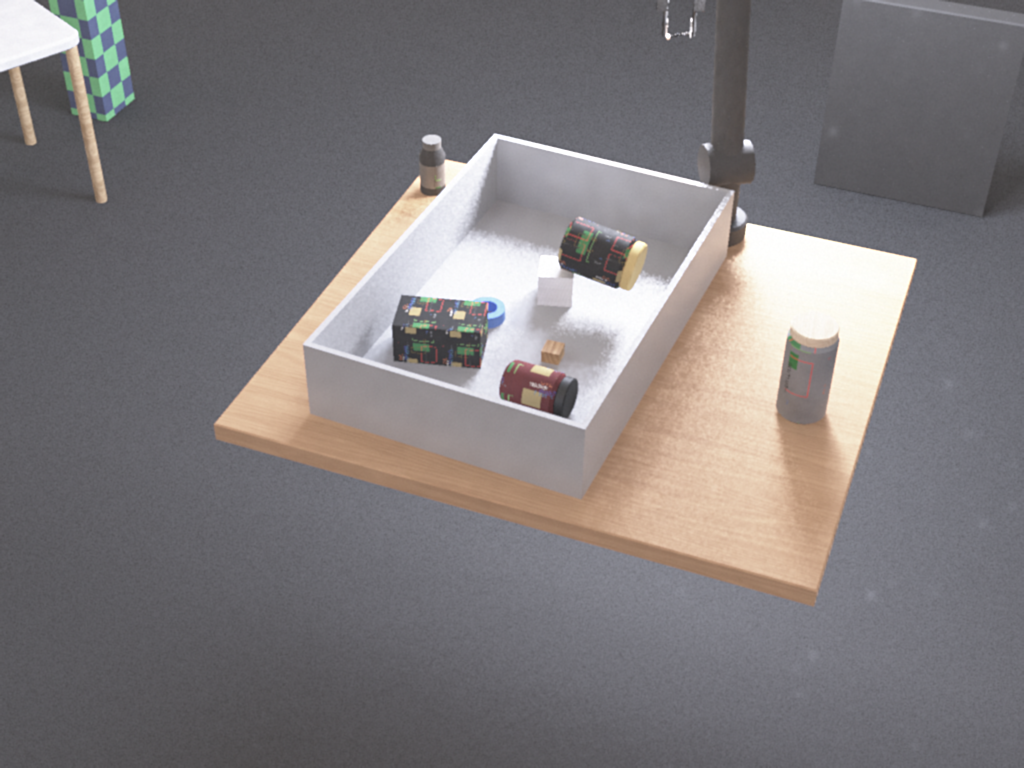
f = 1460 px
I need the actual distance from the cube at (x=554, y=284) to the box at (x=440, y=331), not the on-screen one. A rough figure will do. Somewhere around 0.2m.
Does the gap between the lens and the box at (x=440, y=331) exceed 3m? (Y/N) N
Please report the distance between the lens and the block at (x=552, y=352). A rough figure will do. Estimated at 2.1m.
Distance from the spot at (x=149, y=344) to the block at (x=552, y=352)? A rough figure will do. About 1.5m, straight-line.
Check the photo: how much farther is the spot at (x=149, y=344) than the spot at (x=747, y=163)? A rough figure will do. Roughly 1.1m farther from the camera.
